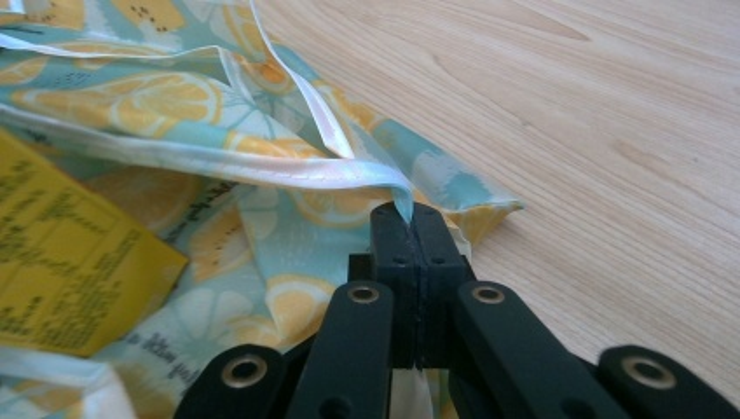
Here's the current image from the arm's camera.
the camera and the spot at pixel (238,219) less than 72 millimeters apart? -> no
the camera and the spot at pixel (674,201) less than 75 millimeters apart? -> no
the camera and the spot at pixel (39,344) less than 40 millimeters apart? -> no
